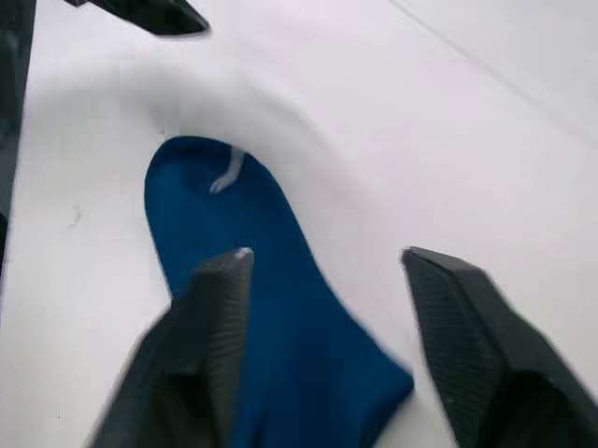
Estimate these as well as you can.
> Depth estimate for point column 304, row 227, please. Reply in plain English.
The camera sees point column 304, row 227 at a depth of 21.8 cm.
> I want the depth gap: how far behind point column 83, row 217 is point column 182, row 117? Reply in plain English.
The range offset of point column 182, row 117 beyond point column 83, row 217 is 5.6 cm.
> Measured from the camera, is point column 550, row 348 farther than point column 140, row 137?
no
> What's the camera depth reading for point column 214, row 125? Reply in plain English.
The estimated depth of point column 214, row 125 from the camera is 28.5 cm.
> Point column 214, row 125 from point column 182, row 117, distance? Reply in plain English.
Measured in 3D, the distance from point column 214, row 125 to point column 182, row 117 is 3.1 cm.
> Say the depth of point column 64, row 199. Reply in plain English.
The scene depth at point column 64, row 199 is 25.1 cm.
